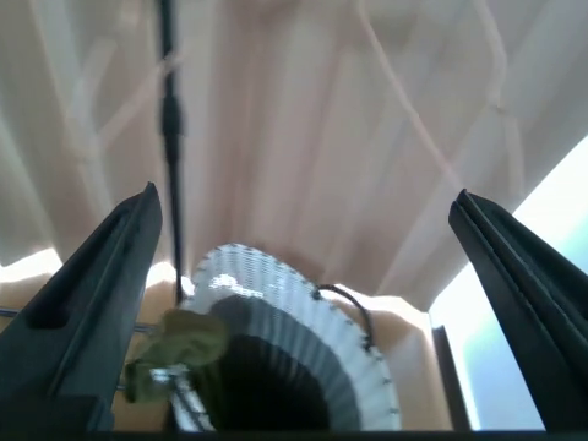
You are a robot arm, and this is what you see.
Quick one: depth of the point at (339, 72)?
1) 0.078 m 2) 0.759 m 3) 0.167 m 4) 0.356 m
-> 2
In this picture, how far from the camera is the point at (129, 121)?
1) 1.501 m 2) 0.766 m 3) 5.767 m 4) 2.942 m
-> 2
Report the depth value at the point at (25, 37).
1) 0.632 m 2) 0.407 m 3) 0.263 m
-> 1
